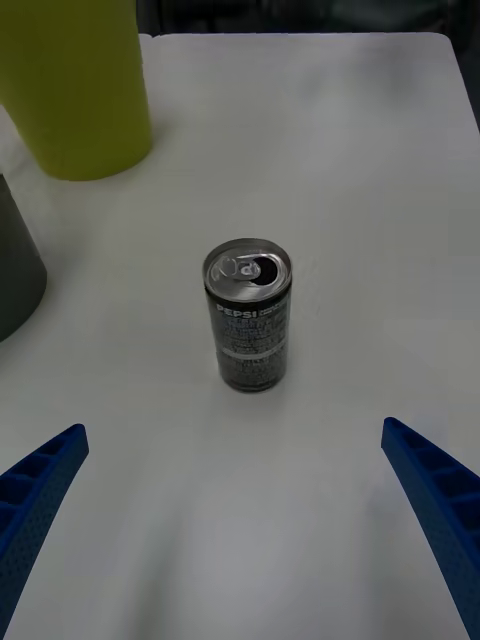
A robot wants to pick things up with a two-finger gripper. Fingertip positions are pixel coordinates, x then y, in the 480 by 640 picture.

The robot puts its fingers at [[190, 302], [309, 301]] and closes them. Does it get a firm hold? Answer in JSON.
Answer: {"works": true}

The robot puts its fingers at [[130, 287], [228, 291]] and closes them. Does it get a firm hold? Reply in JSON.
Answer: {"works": false, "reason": "finger_hits_object"}

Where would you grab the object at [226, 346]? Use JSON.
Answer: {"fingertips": [[190, 306], [308, 298]]}

